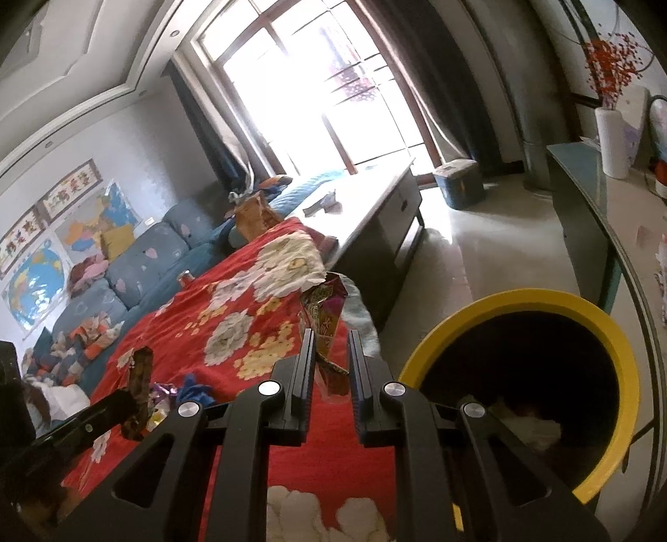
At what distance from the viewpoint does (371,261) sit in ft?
3.188

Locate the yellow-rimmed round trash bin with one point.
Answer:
(589, 317)

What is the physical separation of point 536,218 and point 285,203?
1585mm

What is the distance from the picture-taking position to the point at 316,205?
1339 mm

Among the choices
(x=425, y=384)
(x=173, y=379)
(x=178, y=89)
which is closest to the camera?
(x=425, y=384)

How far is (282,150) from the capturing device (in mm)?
2592

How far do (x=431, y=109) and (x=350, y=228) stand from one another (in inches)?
45.78

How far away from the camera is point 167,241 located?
94.07 inches

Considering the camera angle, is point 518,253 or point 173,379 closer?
point 173,379

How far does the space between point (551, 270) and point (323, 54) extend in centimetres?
233.6

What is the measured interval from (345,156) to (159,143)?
242.9 cm

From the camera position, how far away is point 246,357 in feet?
1.046

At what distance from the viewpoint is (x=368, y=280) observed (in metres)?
0.949

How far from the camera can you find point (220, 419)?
6.7 cm

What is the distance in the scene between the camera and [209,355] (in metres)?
0.372

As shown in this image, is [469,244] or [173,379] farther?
[469,244]

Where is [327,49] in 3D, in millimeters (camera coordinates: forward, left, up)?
(1683, 45, 1934)

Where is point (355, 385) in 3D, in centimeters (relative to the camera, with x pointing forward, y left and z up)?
(8.0, -0.7, -3.8)
